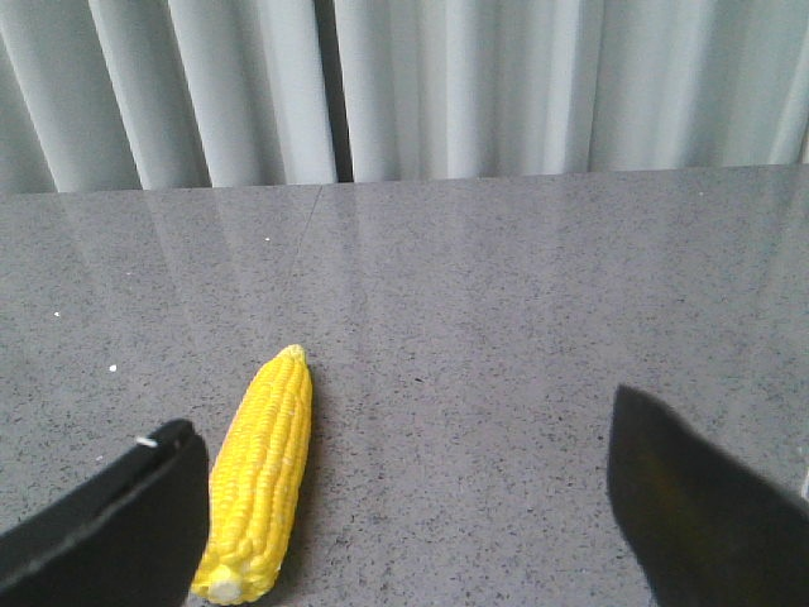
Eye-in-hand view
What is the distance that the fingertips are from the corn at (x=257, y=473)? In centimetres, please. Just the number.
22.2
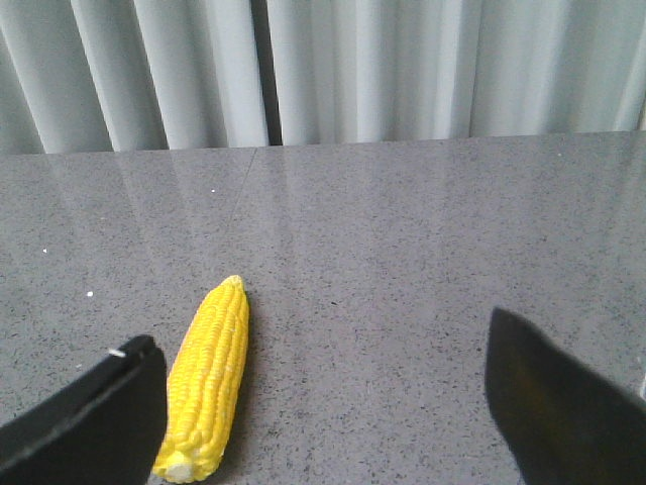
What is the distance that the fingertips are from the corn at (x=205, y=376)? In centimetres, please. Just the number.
22.2
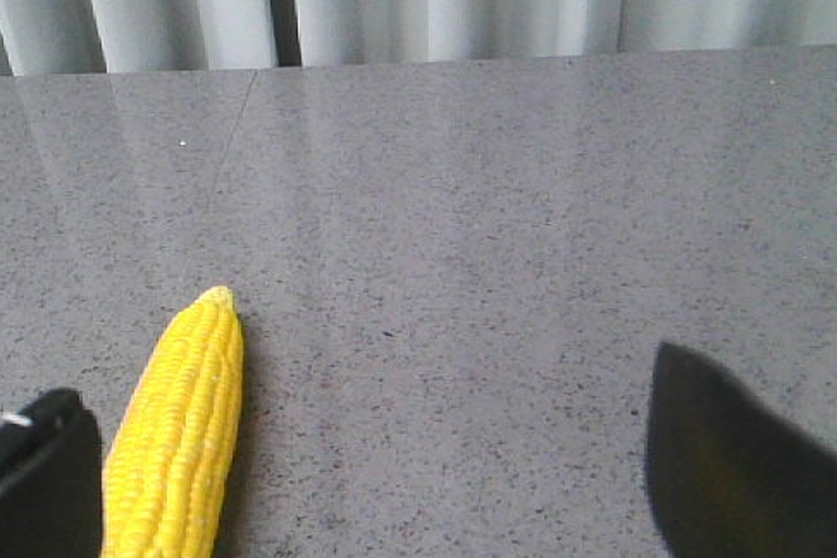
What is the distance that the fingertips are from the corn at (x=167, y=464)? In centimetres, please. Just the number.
22.2
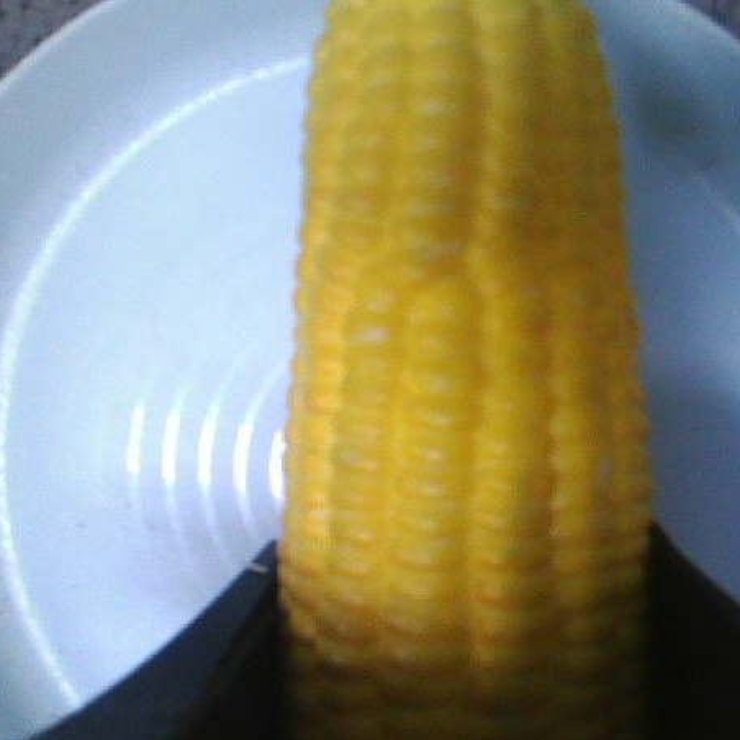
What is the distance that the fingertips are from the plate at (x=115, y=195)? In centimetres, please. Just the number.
9.6
